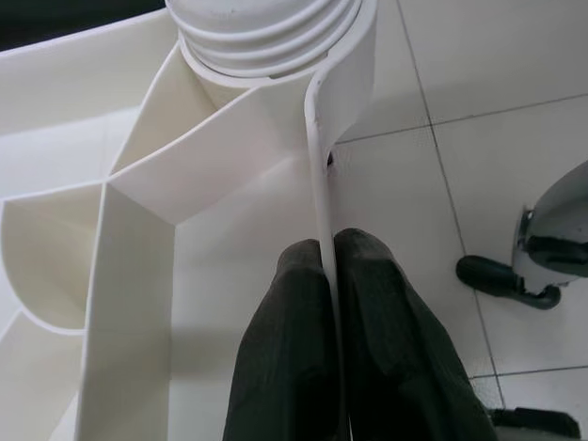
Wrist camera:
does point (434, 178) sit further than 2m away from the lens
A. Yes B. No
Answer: B
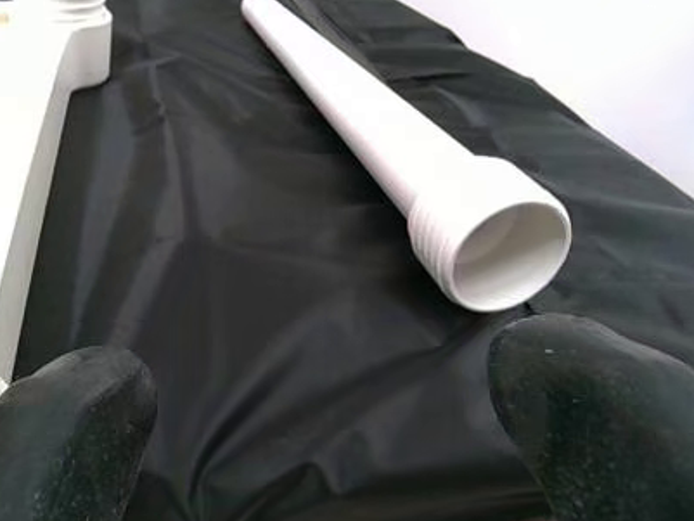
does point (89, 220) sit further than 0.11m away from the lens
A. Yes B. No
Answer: A
